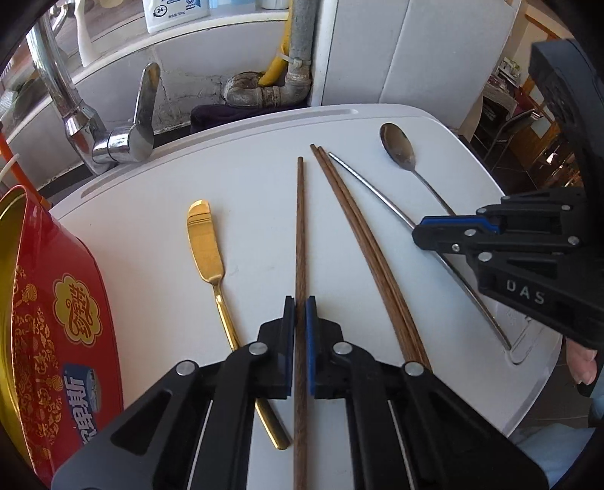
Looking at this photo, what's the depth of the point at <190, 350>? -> 0.116 m
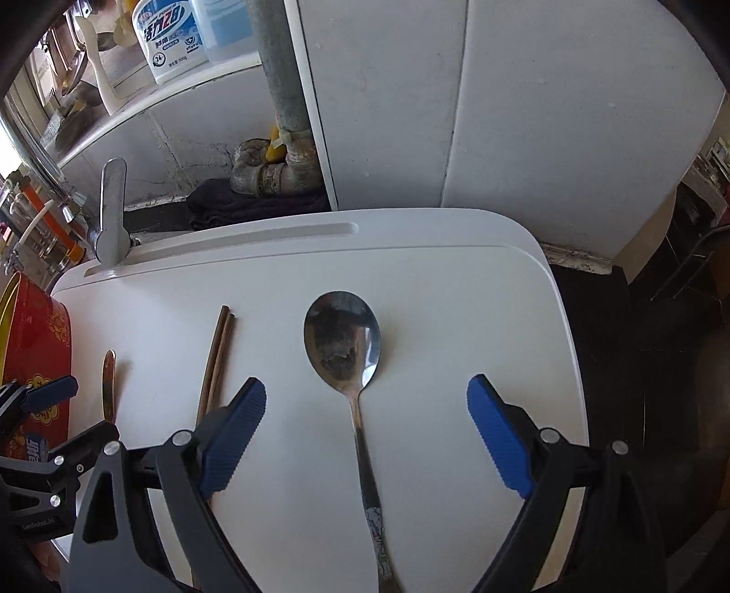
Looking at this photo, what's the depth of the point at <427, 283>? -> 0.159 m
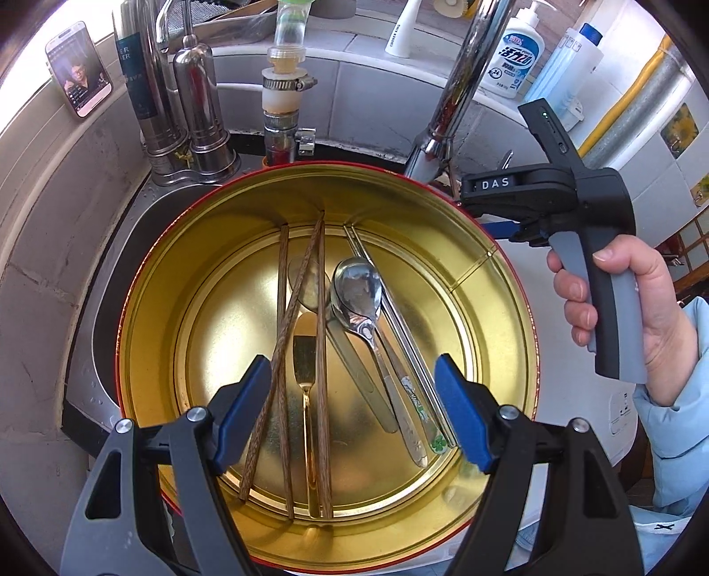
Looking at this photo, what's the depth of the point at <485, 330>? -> 0.216 m
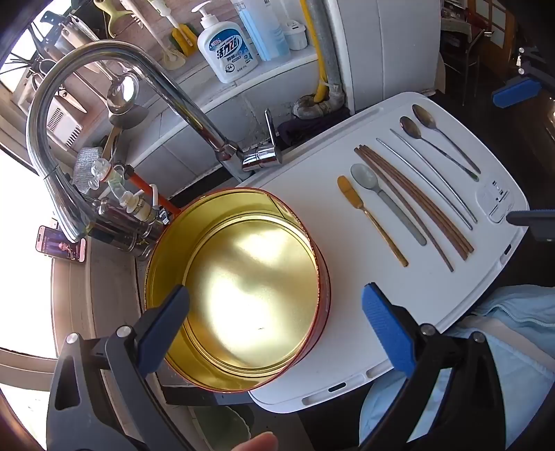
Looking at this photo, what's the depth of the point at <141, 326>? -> 0.067 m
